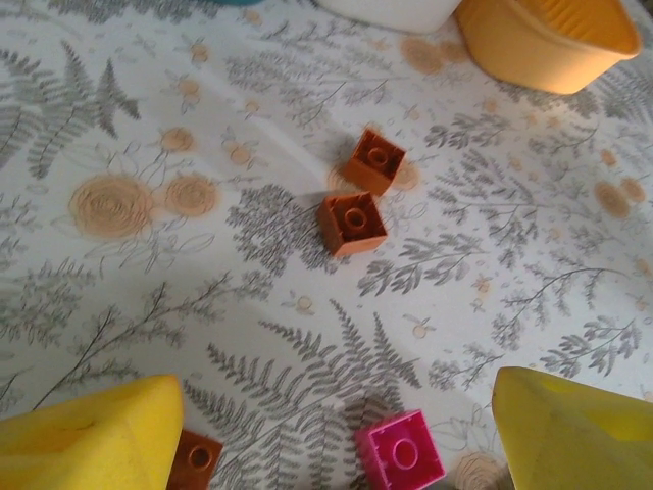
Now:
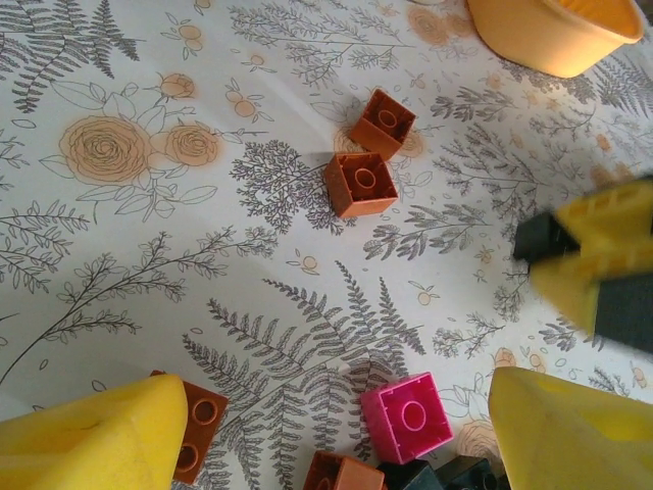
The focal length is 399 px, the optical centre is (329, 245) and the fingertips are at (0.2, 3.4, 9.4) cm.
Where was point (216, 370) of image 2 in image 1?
[215, 412]
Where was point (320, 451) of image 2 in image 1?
[317, 488]
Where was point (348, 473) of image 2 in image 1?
out of view
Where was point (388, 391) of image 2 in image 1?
[379, 430]
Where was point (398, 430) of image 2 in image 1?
[389, 469]
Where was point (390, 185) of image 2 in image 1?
[380, 223]
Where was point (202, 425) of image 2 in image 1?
[197, 472]
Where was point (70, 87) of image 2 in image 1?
[78, 151]
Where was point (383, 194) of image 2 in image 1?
[373, 233]
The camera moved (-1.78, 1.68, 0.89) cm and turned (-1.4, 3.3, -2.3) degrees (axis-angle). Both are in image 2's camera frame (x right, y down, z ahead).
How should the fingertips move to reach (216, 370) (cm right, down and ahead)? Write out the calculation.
Match in image 1: (215, 412)
Lens distortion: small
Corrected for the turn = (215, 412) rotated by (1.4, -3.3, 2.3) degrees = (184, 398)
Shift in x = 184 - 216 = -32 px
Pixels from centre = 184 - 329 = -145 px
Depth = (focal length * move right - pixels from centre * move ahead) / shift = (399 * (-1.78) - (-145) * 0.89) / (-32) = (-710.22 - (-129.05)) / (-32) = -581.17 / (-32) = 18.2 cm
Right of the camera = (x - centre x) * depth / focal length = (216 - 329) * 18.2 / 399 = -5.2 cm
Down from the camera = (y - centre y) * depth / focal length = (370 - 245) * 18.2 / 399 = 5.7 cm
From the fingertips = (right, down, depth) - fingertips = (-5.2, 5.7, 18.2) - (0.2, 3.4, 9.4) = (-5.4, 2.3, 8.8) cm
Between the fingers? no
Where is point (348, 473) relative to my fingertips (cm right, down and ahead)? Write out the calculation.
Match in image 1: out of view, so can't triangulate
Estimated depth ~ 15.2 cm
Right of the camera = (x - centre x) * depth / focal length = (348 - 329) * 15.2 / 399 = 0.7 cm
Down from the camera = (y - centre y) * depth / focal length = (473 - 245) * 15.2 / 399 = 8.7 cm
From the fingertips = (right, down, depth) - fingertips = (0.7, 8.7, 15.2) - (0.2, 3.4, 9.4) = (0.5, 5.3, 5.8) cm
Between the fingers? no
